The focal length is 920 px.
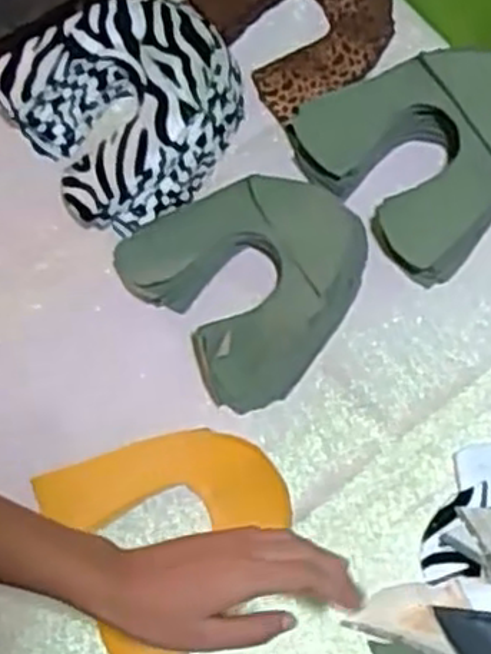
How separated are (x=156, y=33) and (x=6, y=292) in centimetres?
23.3

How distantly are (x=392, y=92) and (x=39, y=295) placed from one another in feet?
1.080

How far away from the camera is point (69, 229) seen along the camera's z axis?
74.2 cm

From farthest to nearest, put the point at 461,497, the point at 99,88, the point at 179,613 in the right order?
the point at 99,88 > the point at 461,497 > the point at 179,613

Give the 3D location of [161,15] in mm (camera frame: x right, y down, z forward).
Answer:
(-67, -244, 725)

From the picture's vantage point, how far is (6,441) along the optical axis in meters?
0.674

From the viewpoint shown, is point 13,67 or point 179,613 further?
point 13,67

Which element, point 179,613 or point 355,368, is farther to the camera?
point 355,368

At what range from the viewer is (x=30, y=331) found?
2.335 feet

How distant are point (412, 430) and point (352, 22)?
356 mm

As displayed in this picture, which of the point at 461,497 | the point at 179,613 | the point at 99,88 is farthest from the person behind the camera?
the point at 99,88

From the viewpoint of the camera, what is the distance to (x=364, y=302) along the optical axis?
72.3 centimetres

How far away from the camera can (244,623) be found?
1.715 feet

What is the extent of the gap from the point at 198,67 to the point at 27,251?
0.647ft

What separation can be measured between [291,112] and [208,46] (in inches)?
3.50

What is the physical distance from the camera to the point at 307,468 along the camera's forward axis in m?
0.683

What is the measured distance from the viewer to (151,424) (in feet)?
2.248

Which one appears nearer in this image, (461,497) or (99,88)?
(461,497)

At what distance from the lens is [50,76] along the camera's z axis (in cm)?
71.7

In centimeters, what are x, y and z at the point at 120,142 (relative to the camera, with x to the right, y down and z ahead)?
(-9.6, -14.2, 71.1)

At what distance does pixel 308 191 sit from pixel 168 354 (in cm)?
17.0

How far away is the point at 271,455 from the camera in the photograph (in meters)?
0.684

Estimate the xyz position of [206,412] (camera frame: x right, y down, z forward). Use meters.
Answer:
(-0.029, 0.065, 0.690)
